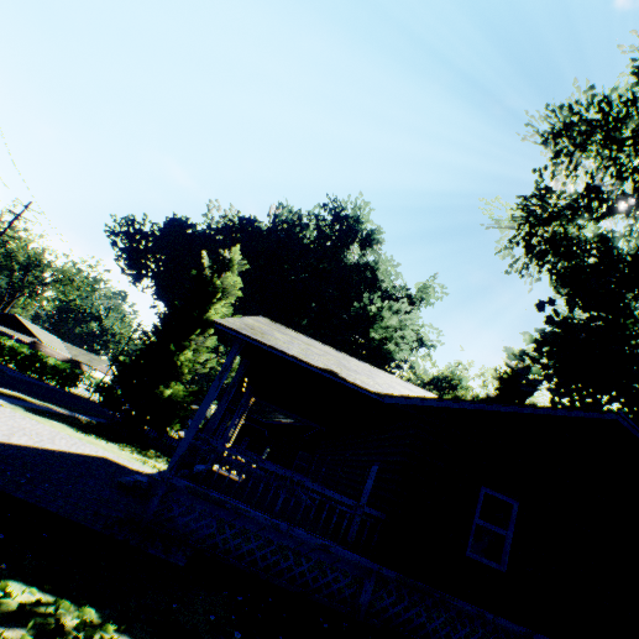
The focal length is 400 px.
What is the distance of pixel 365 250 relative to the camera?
54925mm

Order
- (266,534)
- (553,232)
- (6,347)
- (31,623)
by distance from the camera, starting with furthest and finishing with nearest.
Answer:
(6,347) → (553,232) → (266,534) → (31,623)

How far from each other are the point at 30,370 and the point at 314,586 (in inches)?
2304

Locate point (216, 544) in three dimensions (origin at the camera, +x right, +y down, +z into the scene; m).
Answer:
(-2.40, 5.36, 9.87)

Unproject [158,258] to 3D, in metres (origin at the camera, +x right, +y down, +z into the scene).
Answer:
(-20.30, -7.88, 52.17)

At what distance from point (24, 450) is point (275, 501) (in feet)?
24.7

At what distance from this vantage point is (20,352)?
53703 millimetres

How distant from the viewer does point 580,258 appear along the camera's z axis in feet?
57.8

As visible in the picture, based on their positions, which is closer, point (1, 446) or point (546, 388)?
point (1, 446)

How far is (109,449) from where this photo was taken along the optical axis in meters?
18.0

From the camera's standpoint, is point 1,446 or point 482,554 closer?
point 1,446

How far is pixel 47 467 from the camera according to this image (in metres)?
10.3

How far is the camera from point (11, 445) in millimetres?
11062

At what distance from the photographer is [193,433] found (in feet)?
30.7

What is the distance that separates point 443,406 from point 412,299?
5031cm

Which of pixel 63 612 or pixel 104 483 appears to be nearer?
pixel 63 612

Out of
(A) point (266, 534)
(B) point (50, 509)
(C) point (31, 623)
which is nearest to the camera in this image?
(C) point (31, 623)

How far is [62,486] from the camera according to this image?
9.25 m

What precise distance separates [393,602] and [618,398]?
1071 cm

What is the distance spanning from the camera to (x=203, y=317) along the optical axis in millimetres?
26567

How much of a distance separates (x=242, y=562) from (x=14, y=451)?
6.46m

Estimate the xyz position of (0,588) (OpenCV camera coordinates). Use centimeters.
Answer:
(-330, 280, 450)

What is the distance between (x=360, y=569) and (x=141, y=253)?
50.2m
